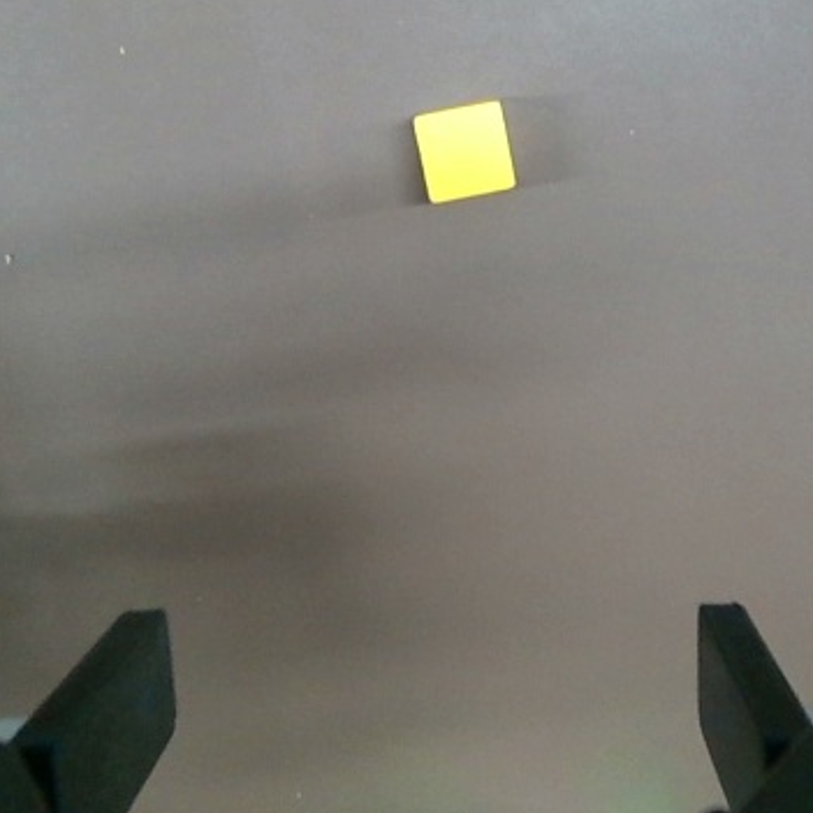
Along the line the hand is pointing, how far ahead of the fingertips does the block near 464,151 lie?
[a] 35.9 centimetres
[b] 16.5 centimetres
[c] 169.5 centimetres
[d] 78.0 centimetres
[a] 35.9 centimetres
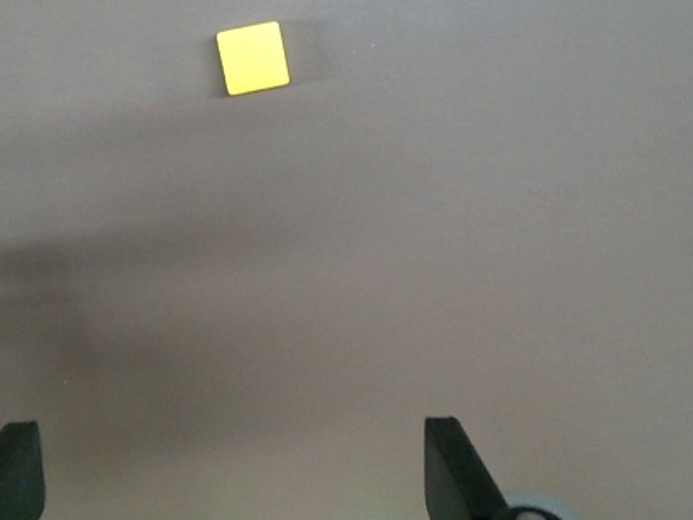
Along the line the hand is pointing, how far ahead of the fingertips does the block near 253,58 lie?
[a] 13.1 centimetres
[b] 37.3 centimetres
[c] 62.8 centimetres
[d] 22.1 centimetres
[b] 37.3 centimetres
